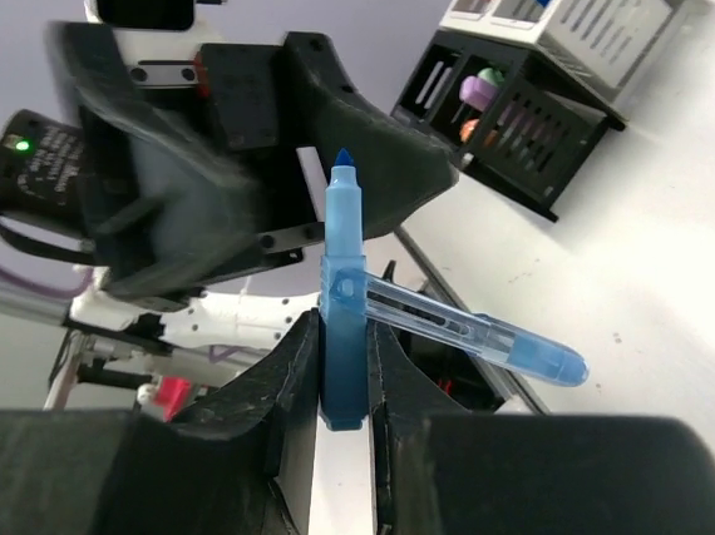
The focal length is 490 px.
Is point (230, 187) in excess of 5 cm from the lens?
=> yes
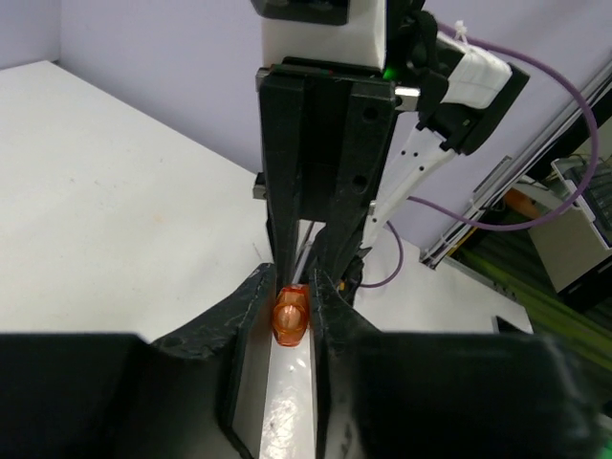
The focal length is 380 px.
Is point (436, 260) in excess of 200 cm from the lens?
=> no
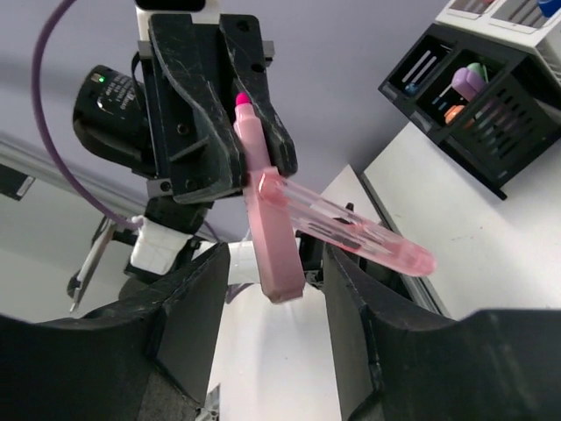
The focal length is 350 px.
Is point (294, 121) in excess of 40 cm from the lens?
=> yes
